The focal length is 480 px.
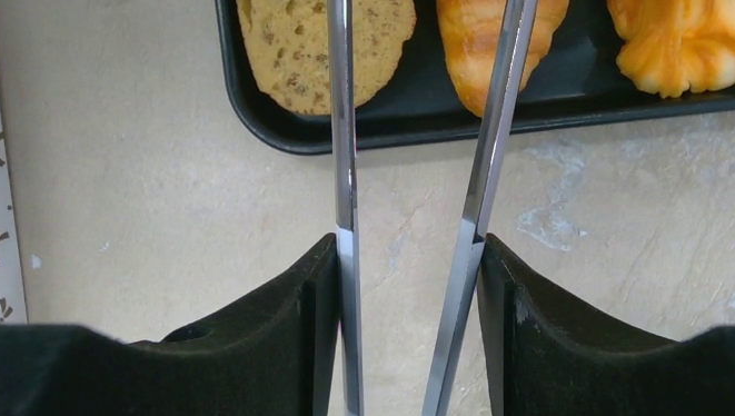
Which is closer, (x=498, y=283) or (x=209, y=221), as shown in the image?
(x=498, y=283)

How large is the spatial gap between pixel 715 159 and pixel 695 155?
11 millimetres

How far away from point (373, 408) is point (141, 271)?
142 mm

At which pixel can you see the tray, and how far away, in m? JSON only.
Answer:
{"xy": [557, 110], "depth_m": 0.222}

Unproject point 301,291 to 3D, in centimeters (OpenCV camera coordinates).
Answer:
(-1.3, 1.7, 9.9)

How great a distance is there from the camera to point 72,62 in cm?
25.3

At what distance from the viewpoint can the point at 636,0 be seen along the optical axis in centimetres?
21.0

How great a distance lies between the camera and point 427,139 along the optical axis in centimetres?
21.9

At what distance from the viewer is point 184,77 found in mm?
250

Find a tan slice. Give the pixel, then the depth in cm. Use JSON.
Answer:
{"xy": [313, 10], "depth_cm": 20.7}

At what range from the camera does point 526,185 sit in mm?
242

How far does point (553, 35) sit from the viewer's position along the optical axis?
0.230 metres

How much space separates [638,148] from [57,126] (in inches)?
11.78

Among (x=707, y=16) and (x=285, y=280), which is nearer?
(x=285, y=280)

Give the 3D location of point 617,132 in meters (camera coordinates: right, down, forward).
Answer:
(0.130, -0.039, 0.235)

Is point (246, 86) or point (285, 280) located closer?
point (285, 280)

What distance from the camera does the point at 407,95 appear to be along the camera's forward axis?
23.9 cm

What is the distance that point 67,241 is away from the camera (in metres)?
0.265

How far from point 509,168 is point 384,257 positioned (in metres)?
0.080
